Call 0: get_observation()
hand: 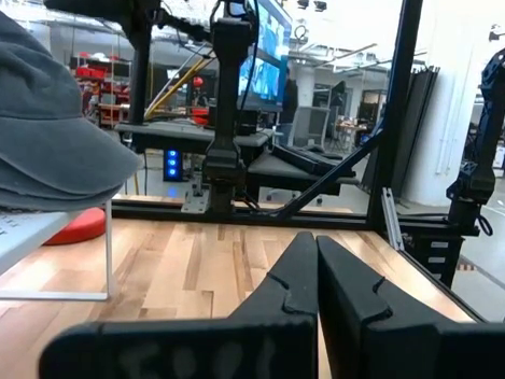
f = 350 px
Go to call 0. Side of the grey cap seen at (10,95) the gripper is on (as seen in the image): right
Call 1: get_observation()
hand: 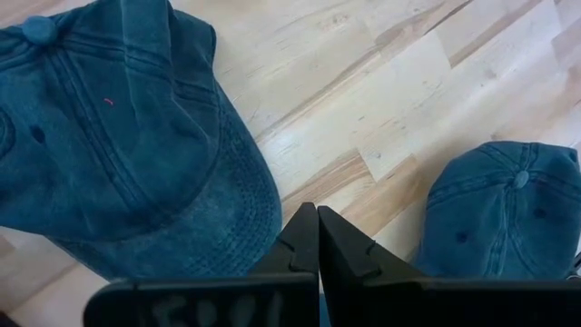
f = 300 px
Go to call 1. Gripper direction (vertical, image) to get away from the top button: down.
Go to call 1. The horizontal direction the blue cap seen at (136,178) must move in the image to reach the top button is left.
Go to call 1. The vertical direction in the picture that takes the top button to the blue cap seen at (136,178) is down.
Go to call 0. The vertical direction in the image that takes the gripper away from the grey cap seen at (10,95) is down.
